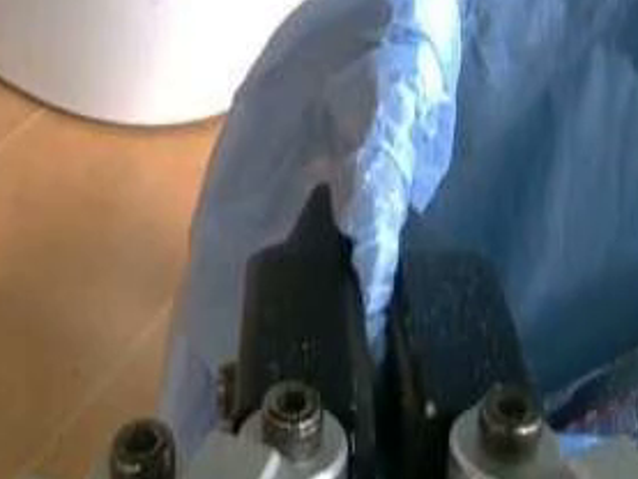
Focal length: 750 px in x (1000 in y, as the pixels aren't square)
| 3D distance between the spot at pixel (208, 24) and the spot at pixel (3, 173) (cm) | 15.9 |
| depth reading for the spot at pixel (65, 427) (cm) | 44.4 |
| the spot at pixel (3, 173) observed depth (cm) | 49.7 |
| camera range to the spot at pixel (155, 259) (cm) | 51.2 |
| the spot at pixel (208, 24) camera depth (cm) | 49.1 |
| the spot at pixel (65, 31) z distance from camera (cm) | 47.9 |
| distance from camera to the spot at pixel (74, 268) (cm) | 48.8 |
